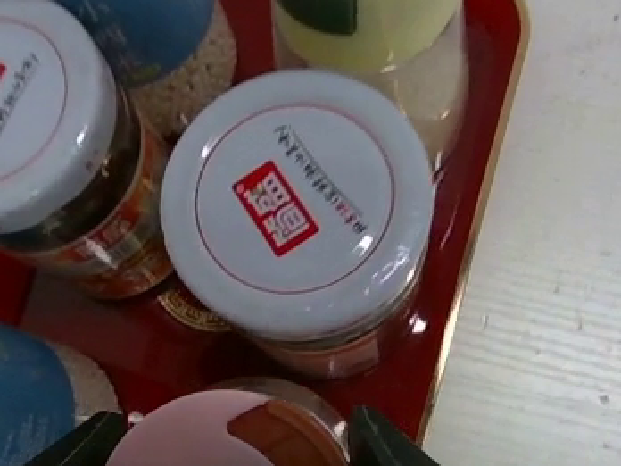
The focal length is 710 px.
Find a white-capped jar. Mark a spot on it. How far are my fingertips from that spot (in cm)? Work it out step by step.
Where the fingertips would meet: pixel (236, 426), depth ≈ 14.9 cm
White-capped jar: pixel (298, 193), depth ≈ 15.4 cm
Ahead = object depth − fingertip depth = 15.4 − 14.9 = 0.5 cm
Right of the fingertips ≈ 1.3 cm
Down from the fingertips ≈ -5.0 cm
Total distance = √(ahead² + right² + down²) = √(0.5² + 1.3² + (-5.0)²) = 5.2 cm
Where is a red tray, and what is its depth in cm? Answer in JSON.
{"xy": [159, 359], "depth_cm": 25.3}
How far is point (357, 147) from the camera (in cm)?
15.3
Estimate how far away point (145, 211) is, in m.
0.208
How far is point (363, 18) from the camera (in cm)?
15.5
